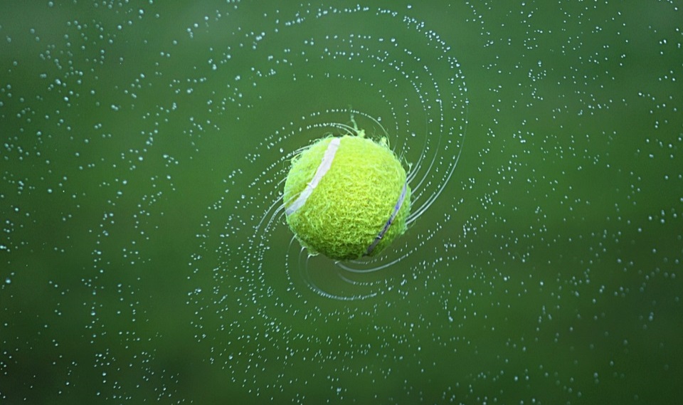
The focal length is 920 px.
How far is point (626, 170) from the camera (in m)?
0.627
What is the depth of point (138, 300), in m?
0.557
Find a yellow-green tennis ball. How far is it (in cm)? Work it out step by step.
Location: (347, 197)
Endpoints: (284, 201), (410, 193)
Size in the image = sqrt((410 - 284)^2 + (201 - 193)^2) = 126 px
Actual size: about 6.7 cm
Depth = focal length * actual size / size in the image = 920 * 6.7 / 126 = 48.9 cm
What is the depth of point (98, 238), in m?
0.545
